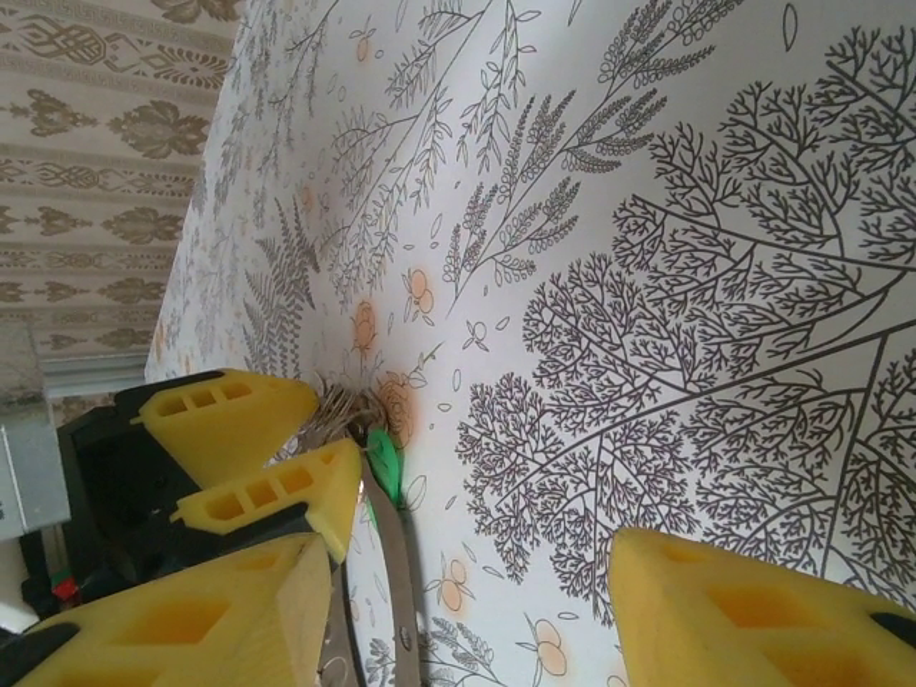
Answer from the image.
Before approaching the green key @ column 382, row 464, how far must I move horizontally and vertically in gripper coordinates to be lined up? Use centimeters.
left: 3.1, then down: 6.2
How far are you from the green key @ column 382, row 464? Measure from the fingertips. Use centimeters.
12.7
